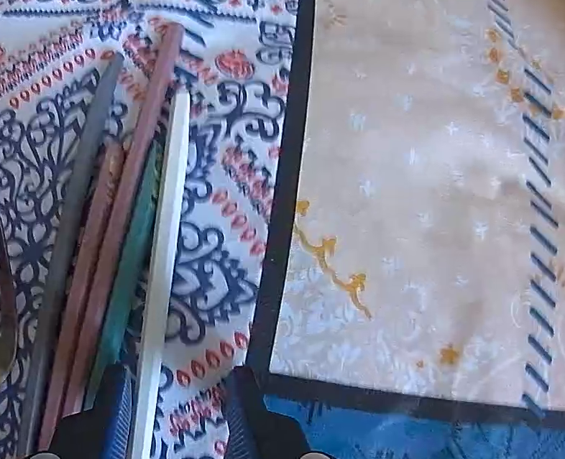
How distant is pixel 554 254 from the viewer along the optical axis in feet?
0.49

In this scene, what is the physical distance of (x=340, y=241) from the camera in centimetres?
14.0

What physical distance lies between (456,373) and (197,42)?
15.1 centimetres

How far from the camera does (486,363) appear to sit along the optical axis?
0.13 meters

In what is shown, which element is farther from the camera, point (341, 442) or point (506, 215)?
point (506, 215)

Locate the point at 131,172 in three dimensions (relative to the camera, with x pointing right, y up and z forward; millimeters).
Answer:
(-48, 19, 135)

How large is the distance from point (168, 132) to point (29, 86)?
65 mm

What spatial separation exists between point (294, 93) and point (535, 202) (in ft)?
0.34

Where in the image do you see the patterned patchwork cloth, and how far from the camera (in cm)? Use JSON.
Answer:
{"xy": [438, 142], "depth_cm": 15.6}

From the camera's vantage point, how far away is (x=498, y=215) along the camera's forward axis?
15.1cm

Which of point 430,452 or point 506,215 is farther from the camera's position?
point 506,215

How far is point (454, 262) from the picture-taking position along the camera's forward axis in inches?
5.64

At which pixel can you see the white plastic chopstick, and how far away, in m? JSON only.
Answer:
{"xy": [161, 286], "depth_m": 0.127}

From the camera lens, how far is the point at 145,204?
0.13 metres

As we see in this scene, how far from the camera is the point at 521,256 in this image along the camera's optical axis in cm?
14.8

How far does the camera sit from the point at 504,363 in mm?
135

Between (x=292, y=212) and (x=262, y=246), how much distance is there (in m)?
0.01

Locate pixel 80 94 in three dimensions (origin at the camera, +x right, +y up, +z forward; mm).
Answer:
(-73, 53, 149)

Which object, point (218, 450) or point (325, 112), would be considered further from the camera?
point (325, 112)
